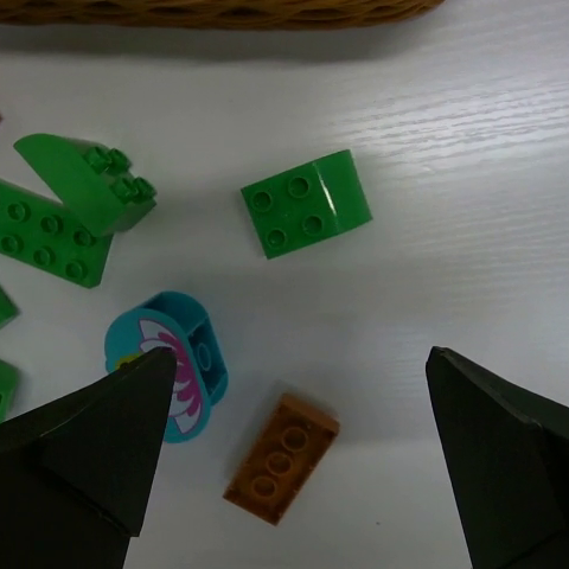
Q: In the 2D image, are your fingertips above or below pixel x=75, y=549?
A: above
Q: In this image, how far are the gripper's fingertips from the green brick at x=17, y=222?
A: 15.2 cm
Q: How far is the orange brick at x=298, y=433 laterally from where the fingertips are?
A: left: 0.2 cm
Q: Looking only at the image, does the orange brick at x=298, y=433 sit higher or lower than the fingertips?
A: lower
